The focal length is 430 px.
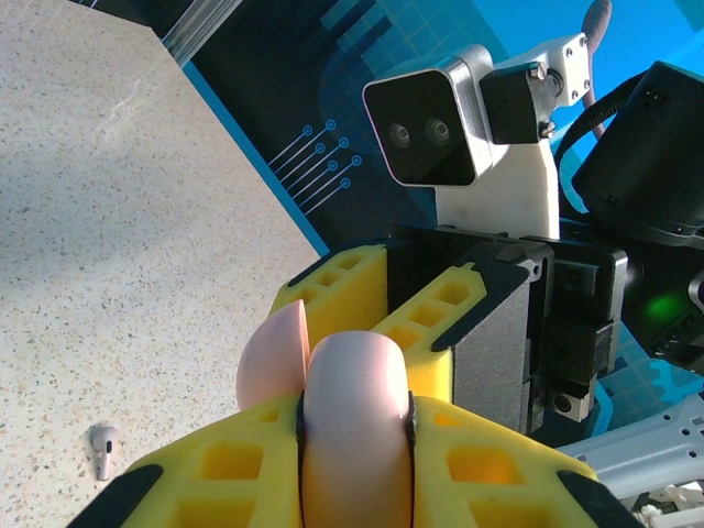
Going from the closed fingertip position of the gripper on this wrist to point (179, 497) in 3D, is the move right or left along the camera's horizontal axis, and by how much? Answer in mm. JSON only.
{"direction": "left", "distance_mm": 26}

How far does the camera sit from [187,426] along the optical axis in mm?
346

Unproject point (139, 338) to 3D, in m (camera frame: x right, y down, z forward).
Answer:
(-0.178, 0.063, 0.356)

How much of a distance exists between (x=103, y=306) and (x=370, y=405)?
0.34m

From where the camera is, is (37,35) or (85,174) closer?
(85,174)

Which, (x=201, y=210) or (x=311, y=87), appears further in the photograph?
(x=311, y=87)

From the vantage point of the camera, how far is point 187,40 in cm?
72.5

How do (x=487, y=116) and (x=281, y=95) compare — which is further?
(x=281, y=95)

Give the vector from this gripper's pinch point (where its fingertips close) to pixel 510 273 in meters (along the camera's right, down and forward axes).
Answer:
(0.045, -0.031, 0.032)

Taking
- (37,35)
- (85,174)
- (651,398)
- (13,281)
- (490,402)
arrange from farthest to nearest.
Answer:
1. (651,398)
2. (37,35)
3. (85,174)
4. (13,281)
5. (490,402)

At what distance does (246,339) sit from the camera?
46.1 centimetres

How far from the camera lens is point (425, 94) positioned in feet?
0.47

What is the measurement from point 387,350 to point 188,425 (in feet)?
1.05

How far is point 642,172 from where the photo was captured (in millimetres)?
168

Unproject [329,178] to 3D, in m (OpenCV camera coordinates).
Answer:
(-0.039, -0.147, 0.745)

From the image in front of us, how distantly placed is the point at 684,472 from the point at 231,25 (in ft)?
2.79

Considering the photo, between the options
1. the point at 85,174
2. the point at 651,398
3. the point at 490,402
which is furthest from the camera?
the point at 651,398

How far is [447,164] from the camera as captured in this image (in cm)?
15.3

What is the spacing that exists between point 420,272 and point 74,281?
29.7 cm

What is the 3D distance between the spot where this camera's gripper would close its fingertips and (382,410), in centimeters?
2.2

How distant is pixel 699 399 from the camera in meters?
0.39

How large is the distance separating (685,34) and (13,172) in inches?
30.17

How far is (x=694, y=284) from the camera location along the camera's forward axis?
0.20 meters

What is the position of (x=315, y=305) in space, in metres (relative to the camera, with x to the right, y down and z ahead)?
(-0.012, 0.014, 0.144)

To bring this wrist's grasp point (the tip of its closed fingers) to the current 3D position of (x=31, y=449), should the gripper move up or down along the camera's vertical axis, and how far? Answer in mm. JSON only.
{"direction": "down", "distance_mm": 78}

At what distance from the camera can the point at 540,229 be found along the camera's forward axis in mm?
166

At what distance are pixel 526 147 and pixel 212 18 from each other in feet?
2.39
